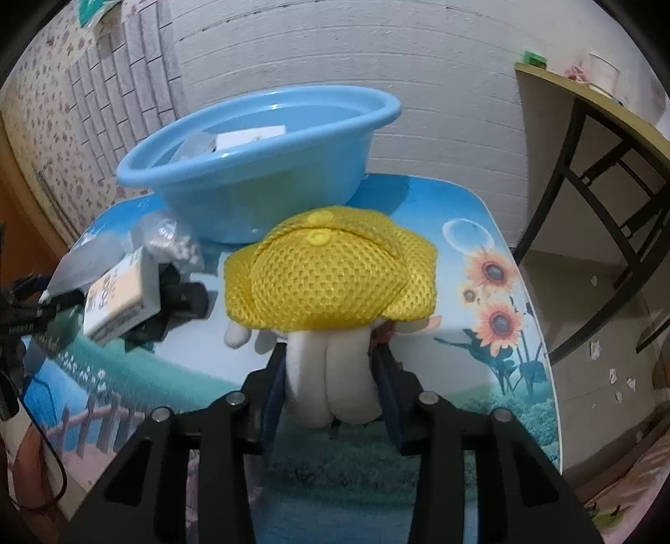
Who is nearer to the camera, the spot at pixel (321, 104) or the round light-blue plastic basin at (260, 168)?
round light-blue plastic basin at (260, 168)
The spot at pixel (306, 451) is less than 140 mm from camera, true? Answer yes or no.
yes
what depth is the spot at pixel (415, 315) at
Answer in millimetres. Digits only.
108
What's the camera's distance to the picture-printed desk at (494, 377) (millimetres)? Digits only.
119
